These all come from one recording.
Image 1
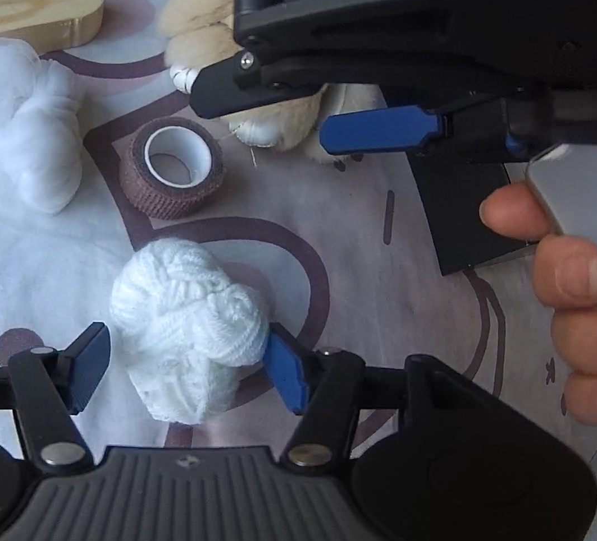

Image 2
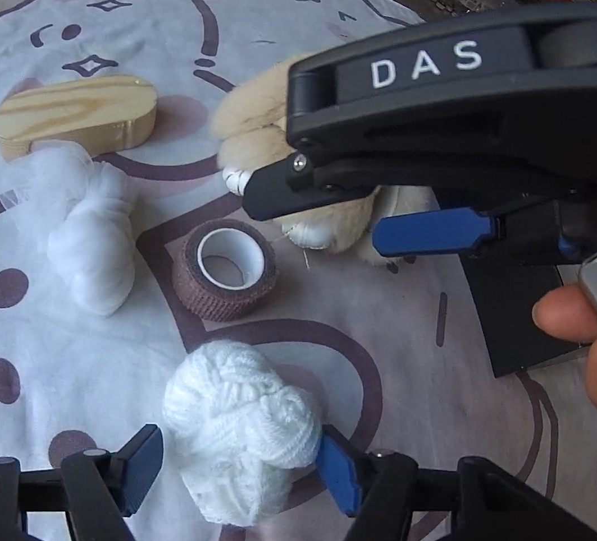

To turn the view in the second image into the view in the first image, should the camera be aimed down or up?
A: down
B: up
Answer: A
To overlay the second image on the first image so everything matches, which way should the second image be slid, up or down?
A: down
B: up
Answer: B
